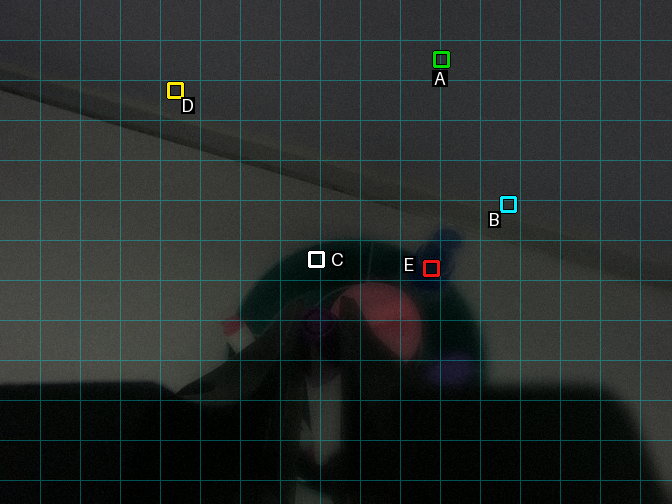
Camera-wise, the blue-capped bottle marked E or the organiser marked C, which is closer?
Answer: blue-capped bottle
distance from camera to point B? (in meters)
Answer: 0.403
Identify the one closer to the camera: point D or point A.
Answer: point A
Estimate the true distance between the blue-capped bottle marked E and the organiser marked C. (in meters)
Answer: 0.085
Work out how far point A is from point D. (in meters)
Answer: 0.259
